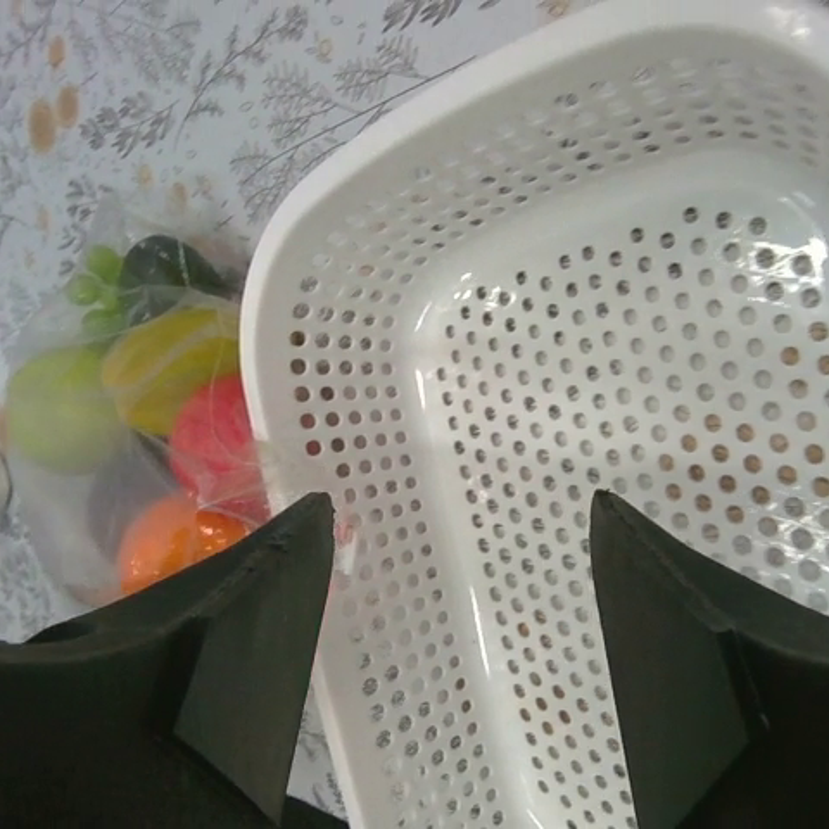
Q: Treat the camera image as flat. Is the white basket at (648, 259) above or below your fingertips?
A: above
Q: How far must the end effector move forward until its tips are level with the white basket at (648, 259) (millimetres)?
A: 139
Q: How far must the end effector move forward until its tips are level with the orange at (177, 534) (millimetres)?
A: 79
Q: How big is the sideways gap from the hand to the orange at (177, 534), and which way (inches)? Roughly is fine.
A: left 5
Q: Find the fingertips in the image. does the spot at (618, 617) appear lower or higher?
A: lower
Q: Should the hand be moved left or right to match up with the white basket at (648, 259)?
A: right
